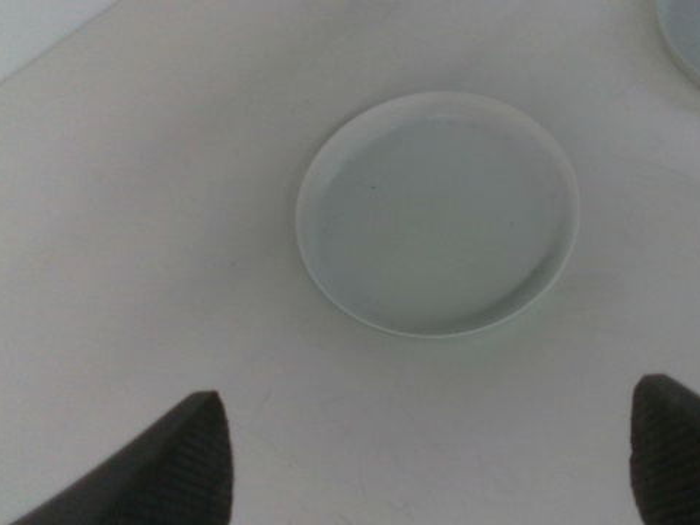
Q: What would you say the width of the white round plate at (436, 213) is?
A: About 18.8 centimetres.
